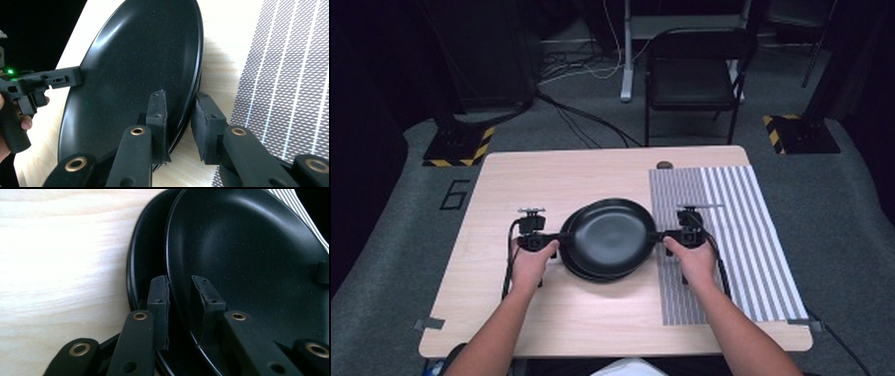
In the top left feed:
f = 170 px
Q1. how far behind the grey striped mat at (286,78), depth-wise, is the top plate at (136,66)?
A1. About 0.084 m.

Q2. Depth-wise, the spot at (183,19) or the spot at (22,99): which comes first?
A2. The spot at (183,19).

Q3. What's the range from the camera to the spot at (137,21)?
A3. About 0.214 m.

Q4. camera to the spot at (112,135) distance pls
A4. About 0.186 m.

